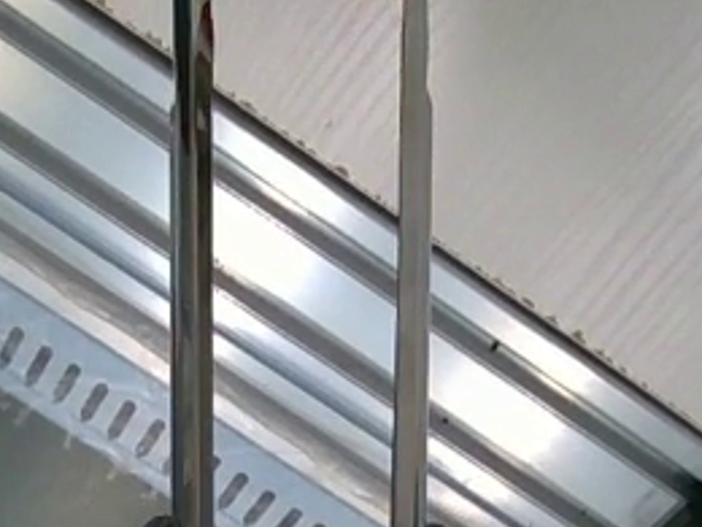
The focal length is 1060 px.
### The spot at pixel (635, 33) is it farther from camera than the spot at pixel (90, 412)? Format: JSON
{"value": false}

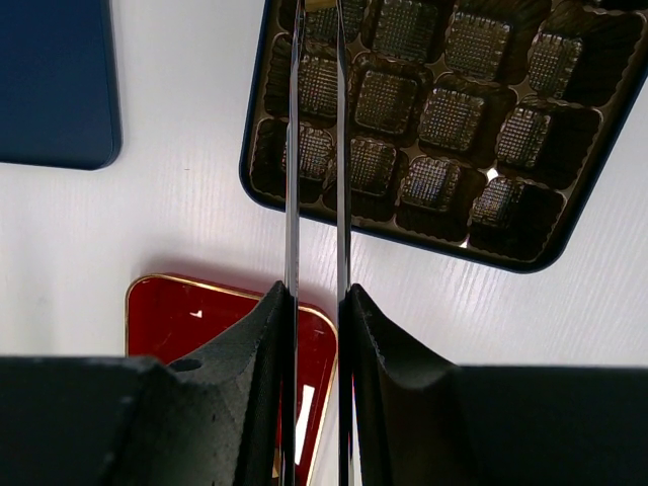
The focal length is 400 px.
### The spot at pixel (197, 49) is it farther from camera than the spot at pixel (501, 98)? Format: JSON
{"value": true}

